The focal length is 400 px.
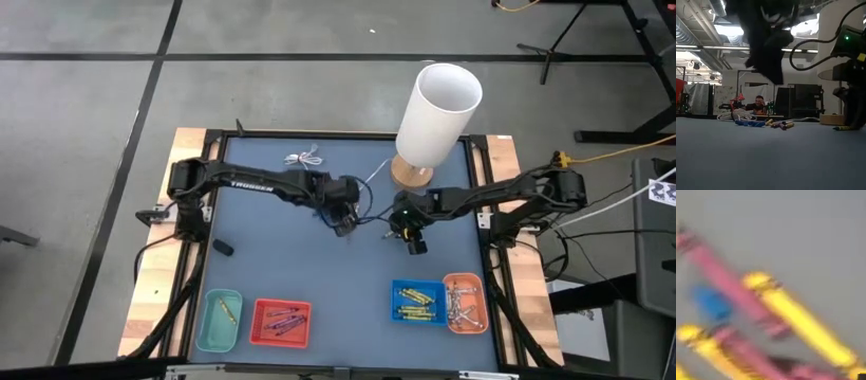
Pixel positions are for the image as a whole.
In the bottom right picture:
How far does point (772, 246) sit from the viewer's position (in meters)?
0.221

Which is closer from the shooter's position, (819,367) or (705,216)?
(819,367)

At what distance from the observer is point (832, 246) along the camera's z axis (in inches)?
8.65

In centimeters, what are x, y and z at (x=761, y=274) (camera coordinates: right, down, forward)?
(-0.5, -0.5, 21.6)

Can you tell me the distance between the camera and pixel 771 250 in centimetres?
22.0

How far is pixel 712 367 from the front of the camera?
205 millimetres

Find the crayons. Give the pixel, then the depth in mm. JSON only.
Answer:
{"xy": [748, 351], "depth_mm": 200}

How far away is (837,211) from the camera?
225 mm

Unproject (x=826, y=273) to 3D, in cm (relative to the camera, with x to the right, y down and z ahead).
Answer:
(3.0, -0.6, 21.6)

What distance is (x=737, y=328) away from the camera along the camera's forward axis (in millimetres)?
210

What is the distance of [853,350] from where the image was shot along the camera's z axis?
205mm

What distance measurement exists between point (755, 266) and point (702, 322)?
4.2 cm

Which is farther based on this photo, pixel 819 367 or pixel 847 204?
pixel 847 204

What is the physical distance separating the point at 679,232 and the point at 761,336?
0.074 m

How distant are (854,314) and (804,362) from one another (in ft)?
0.121

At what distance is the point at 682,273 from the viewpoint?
0.218 meters
